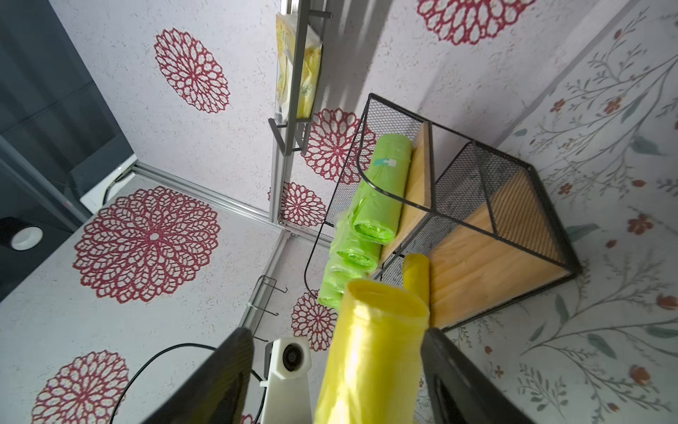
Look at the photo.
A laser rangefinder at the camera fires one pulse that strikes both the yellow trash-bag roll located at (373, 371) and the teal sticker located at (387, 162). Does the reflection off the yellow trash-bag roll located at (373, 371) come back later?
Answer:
no
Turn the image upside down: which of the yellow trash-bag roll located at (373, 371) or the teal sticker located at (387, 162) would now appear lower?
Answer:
the teal sticker
